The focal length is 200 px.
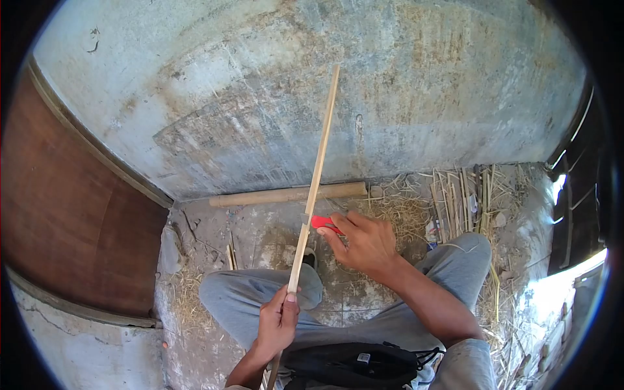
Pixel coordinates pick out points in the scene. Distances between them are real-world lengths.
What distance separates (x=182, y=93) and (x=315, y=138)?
50.9 cm

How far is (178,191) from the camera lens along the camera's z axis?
3.528 feet

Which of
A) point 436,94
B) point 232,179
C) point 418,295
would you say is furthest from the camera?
point 232,179

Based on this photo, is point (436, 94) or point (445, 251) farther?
point (436, 94)

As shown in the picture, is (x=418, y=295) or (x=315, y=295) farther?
(x=315, y=295)

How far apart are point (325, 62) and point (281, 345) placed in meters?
0.64

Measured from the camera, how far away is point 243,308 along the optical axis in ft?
1.25

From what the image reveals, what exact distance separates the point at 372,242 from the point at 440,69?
1.821ft

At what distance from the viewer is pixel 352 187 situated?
0.87m

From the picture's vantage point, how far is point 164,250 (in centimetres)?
97.0

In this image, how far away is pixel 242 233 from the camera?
3.210 ft

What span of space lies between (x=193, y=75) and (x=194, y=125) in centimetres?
22.3

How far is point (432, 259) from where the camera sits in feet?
1.20

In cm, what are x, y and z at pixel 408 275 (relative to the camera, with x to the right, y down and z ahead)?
(16.7, 13.0, 27.4)

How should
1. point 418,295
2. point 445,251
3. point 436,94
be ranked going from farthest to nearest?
point 436,94
point 445,251
point 418,295

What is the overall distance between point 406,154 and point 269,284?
729mm

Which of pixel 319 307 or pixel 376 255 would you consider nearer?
pixel 376 255

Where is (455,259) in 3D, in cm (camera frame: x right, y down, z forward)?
(28.9, 12.3, 29.3)

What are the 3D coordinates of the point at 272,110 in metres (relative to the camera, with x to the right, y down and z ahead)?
(-0.107, -0.277, 0.612)

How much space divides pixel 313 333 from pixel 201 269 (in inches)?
32.16

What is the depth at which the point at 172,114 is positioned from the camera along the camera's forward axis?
582mm

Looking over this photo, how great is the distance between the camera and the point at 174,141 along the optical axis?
70.5cm

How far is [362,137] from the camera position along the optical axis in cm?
70.6
